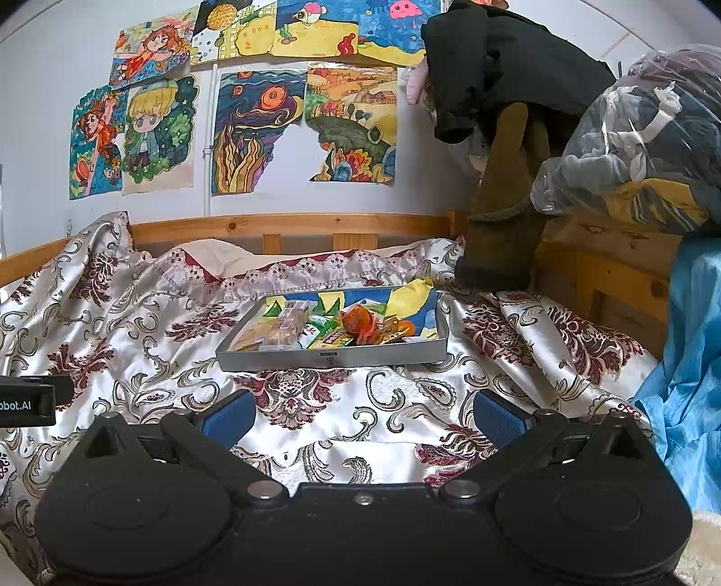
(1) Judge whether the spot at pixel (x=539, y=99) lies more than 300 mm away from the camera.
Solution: yep
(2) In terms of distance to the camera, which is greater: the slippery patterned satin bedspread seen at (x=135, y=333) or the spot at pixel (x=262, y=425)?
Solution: the slippery patterned satin bedspread seen at (x=135, y=333)
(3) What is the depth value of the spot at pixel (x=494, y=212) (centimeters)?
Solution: 51.4 cm
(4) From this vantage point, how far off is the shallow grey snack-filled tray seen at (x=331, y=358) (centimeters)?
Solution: 47.8 cm
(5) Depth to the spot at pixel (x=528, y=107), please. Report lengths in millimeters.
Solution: 457 mm
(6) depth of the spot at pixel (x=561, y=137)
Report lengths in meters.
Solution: 0.476 m
